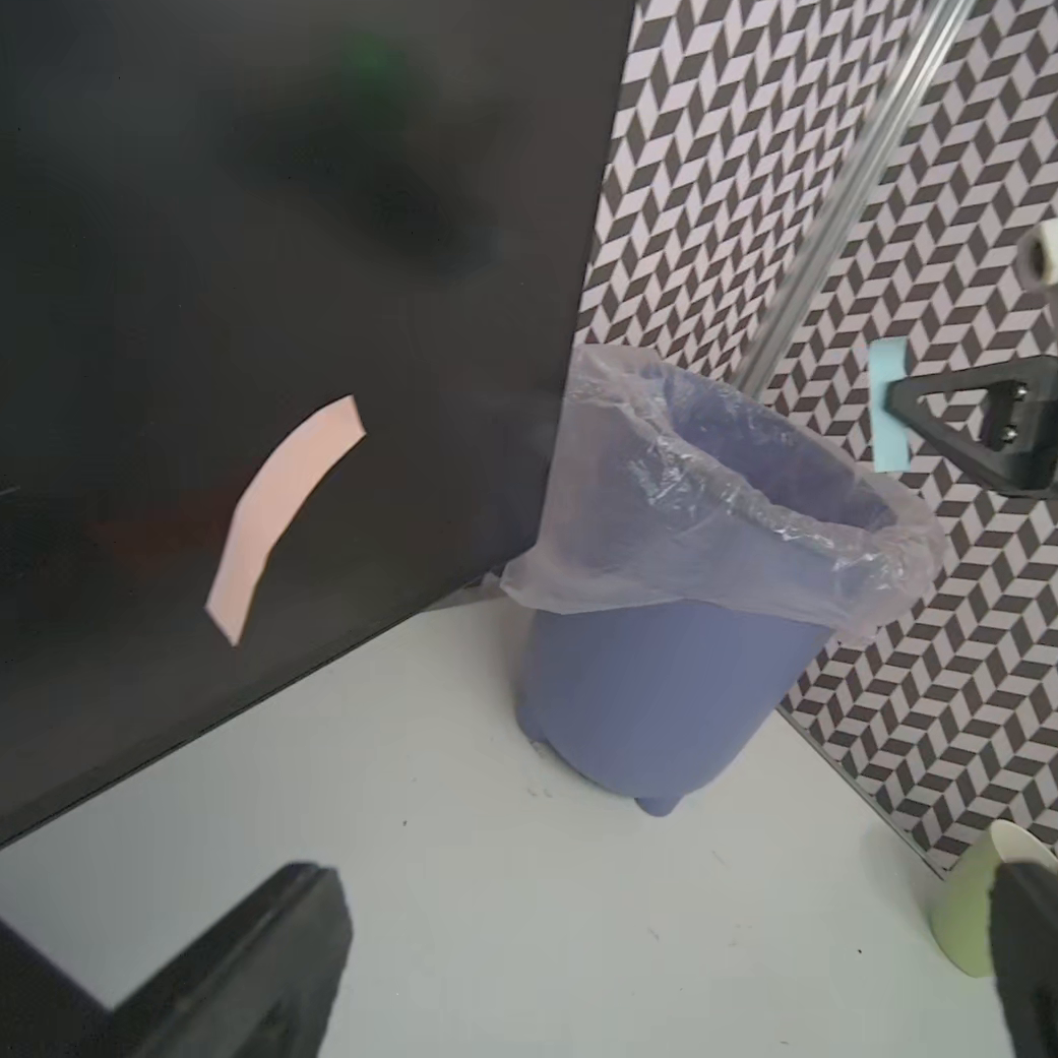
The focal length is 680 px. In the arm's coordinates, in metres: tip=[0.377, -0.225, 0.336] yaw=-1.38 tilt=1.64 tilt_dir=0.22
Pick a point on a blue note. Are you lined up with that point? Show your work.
Blue note: pixel (886, 373)
Spot straight below the gripper: below the picture
Offset right in the picture: about 0.138 m
Offset up in the picture: about 0.290 m
Picture right, in the arm's axes = (cos(yaw), sin(yaw)) = (cos(-1.38), sin(-1.38)) = (0.190, -0.982)
Picture up, in the arm's axes = (-sin(yaw), cos(yaw)) = (0.982, 0.190)
Move = offset right * picture right + offset up * picture up = 0.138 * (0.190, -0.982) + 0.290 * (0.982, 0.190) = (0.311, -0.080) m
Target = tip + move = (0.377, -0.225) + (0.311, -0.080) = (0.688, -0.305) m
Distance to move = sqrt(0.311^2 + (-0.080)^2) = 0.321 m
Lined up (within 0.02 m)? 0.321 >= 0.02, so no
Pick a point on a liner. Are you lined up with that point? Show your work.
Liner: pixel (701, 493)
Spot straight below the gripper: below the picture
Offset right in the picture: about 0.082 m
Offset up in the picture: about 0.299 m
Picture right, in the arm's axes = (cos(yaw), sin(yaw)) = (cos(-1.38), sin(-1.38)) = (0.190, -0.982)
Picture up, in the arm's axes = (-sin(yaw), cos(yaw)) = (0.982, 0.190)
Move = offset right * picture right + offset up * picture up = 0.082 * (0.190, -0.982) + 0.299 * (0.982, 0.190) = (0.309, -0.024) m
Target = tip + move = (0.377, -0.225) + (0.309, -0.024) = (0.686, -0.249) m
Distance to move = sqrt(0.309^2 + (-0.024)^2) = 0.310 m
Lined up (within 0.02 m)? 0.310 >= 0.02, so no
